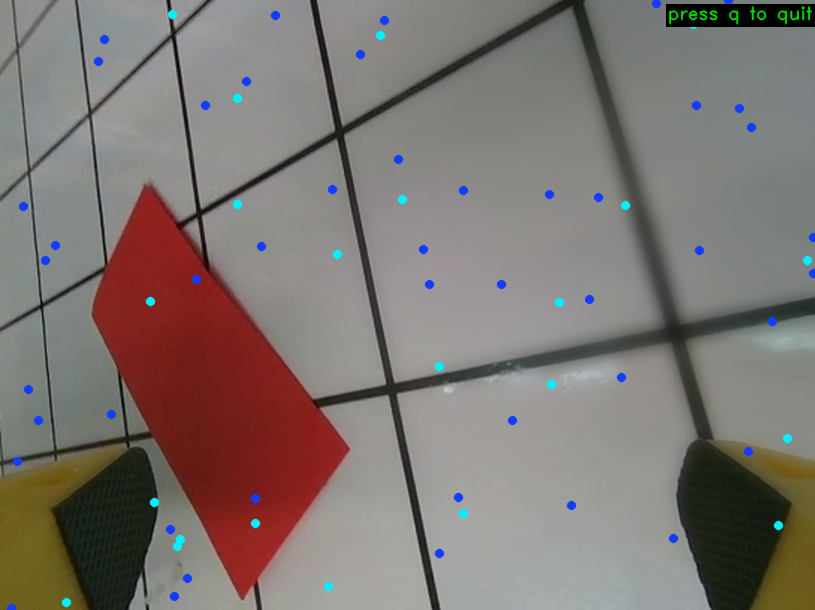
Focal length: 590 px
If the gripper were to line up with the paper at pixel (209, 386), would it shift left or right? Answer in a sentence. The paper at pixel (209, 386) lies to the gripper's left.
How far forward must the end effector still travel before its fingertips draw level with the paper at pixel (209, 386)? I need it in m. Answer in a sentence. Ignoring sideways offset, the paper at pixel (209, 386) is ahead of the fingertips along the approach axis by 0.156 meters.
